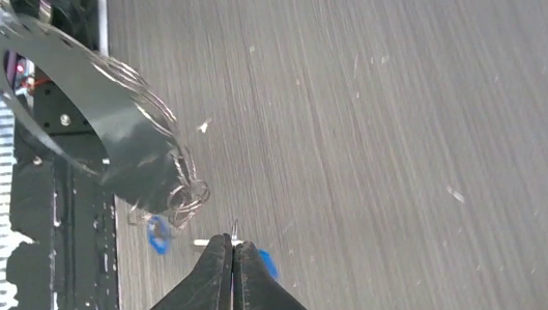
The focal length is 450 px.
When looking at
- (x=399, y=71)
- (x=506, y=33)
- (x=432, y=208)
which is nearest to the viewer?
(x=432, y=208)

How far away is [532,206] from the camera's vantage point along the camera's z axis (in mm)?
527

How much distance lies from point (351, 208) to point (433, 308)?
0.13m

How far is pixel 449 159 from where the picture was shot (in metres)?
0.54

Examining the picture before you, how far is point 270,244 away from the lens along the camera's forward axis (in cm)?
45.7

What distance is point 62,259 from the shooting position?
1.361ft

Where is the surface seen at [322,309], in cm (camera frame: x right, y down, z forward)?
(4.8, 15.4, 43.8)

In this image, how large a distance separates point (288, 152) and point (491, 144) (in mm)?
248

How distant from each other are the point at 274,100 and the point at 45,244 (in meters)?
0.29

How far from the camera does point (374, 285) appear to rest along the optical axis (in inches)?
18.01

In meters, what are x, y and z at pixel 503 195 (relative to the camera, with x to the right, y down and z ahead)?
(0.262, 0.047, 0.527)

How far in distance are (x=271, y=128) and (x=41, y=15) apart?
254 mm

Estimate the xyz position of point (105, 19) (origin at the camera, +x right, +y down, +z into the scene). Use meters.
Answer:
(-0.204, -0.163, 0.540)

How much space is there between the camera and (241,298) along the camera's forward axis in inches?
3.58

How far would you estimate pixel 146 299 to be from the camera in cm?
41.4

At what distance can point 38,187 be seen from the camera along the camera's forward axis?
43.8 centimetres

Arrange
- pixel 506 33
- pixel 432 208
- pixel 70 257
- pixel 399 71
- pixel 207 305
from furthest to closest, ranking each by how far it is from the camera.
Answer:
pixel 506 33
pixel 399 71
pixel 432 208
pixel 70 257
pixel 207 305

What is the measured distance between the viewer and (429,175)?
0.52m

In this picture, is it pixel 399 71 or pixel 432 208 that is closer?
pixel 432 208

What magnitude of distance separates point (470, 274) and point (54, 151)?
0.46 meters

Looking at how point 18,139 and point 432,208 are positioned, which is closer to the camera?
point 18,139

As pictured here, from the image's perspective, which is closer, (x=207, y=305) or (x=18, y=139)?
(x=207, y=305)

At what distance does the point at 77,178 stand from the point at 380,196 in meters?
0.33
